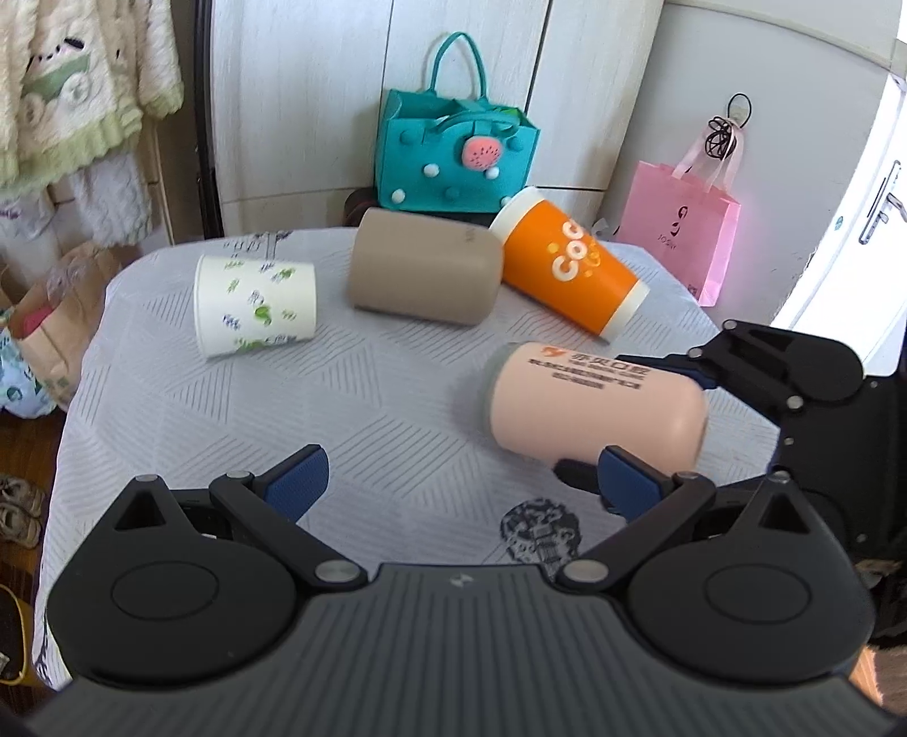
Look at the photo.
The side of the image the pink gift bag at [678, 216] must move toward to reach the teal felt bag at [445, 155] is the left.
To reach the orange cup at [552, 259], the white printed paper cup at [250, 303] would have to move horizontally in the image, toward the right.
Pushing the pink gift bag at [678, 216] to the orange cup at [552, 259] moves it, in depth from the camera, closer
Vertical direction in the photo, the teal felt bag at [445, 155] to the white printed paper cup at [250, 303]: down.
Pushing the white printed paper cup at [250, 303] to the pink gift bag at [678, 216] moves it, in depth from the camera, farther
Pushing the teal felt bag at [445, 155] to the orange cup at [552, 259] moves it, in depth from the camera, closer
